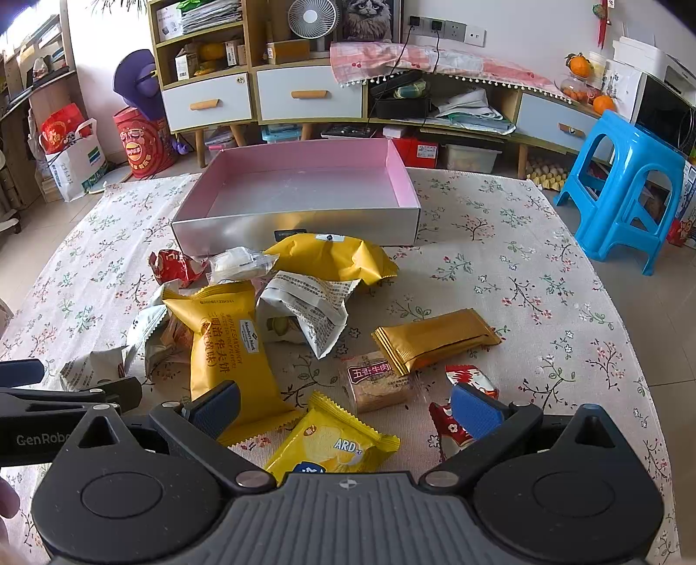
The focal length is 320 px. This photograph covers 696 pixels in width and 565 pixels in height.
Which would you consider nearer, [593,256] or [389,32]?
[593,256]

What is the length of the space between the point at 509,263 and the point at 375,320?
0.167 metres

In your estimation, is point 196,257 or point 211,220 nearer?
point 211,220

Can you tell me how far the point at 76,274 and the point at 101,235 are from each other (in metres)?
0.083

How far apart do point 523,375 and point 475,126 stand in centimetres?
100.8

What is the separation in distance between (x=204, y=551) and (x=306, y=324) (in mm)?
183

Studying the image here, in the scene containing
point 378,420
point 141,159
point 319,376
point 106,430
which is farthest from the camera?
point 141,159

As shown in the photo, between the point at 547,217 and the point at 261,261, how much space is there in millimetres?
388

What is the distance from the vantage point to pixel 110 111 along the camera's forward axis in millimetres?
1079

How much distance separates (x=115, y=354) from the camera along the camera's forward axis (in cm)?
18.8

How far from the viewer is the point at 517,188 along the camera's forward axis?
42.7 centimetres

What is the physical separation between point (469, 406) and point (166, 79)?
138.3cm

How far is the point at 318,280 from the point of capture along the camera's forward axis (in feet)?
0.781

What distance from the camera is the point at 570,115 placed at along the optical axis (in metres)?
0.813

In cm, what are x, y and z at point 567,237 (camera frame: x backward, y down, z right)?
(-34.9, -9.1, 28.7)

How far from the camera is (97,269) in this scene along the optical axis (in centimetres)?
31.9

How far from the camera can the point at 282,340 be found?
9.38 inches

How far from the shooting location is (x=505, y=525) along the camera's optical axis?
0.129 feet

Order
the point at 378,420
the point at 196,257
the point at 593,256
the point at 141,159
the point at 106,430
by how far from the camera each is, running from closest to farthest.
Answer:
the point at 106,430, the point at 378,420, the point at 196,257, the point at 593,256, the point at 141,159

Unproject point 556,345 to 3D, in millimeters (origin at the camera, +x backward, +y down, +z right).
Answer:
(-243, 34, 183)

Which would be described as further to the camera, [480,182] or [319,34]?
[319,34]

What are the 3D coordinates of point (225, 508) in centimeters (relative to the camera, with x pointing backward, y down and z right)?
(-4.6, 3.6, -2.2)

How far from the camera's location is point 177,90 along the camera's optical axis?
86.7cm
